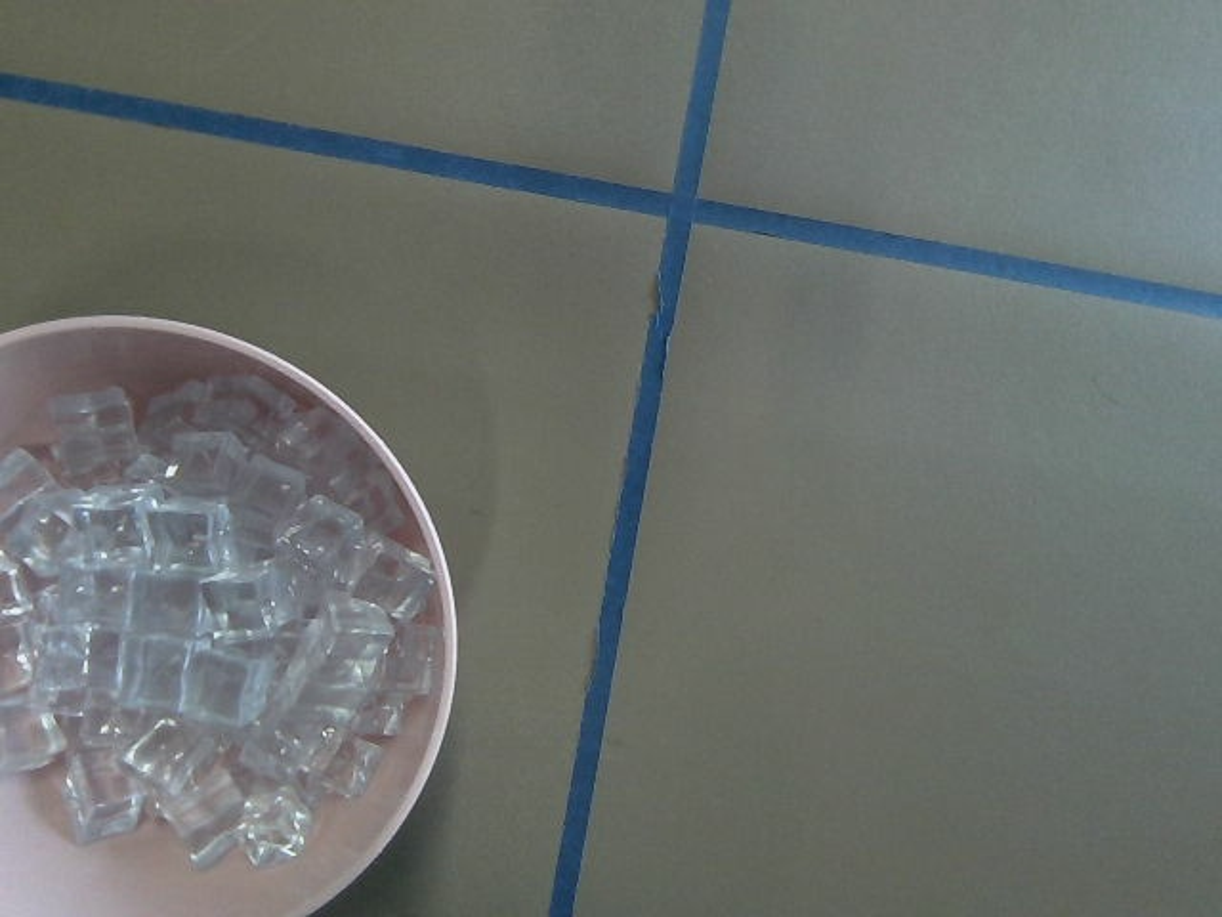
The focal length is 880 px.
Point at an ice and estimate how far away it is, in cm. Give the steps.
Pixel: (104, 797)
Endpoints: (92, 748), (113, 834)
Apparent size = sqrt((113 - 92)^2 + (834 - 748)^2) = 89 px
Physical size: about 3.1 cm
Depth = focal length * physical size / apparent size = 880 * 3.1 / 89 = 30.7 cm
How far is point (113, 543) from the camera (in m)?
0.312
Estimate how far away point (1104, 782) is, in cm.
38.5
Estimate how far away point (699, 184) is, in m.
0.367
